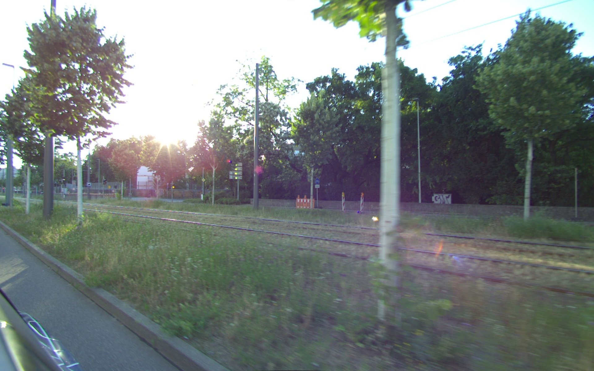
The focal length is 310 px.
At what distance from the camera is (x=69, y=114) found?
885 cm

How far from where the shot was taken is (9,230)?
10.9 metres

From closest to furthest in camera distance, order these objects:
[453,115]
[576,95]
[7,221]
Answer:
[576,95]
[7,221]
[453,115]

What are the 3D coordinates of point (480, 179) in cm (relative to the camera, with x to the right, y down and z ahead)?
(1317, -36, 2159)

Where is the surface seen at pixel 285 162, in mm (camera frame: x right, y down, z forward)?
(-980, -2837, 41737)

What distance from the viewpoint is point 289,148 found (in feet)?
119

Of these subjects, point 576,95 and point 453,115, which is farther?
point 453,115

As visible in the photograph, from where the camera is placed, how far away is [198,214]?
61.0ft

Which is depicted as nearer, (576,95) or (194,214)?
(576,95)

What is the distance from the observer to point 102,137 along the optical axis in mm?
9407

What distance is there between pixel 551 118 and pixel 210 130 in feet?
67.0

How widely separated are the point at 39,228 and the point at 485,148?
81.7 ft

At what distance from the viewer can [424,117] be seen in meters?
27.8

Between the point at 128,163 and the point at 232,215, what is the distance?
26284 millimetres

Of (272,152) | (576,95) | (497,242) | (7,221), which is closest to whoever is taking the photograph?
(497,242)

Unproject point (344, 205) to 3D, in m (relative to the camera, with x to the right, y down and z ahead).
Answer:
(4.80, 1.91, 28.61)

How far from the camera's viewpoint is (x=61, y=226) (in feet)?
33.3

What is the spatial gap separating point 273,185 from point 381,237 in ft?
95.2

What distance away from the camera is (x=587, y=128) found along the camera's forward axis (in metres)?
17.5

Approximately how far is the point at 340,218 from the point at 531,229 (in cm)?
819

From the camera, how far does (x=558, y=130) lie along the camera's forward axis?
10174 millimetres

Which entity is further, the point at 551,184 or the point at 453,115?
the point at 453,115

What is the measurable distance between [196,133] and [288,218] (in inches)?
514
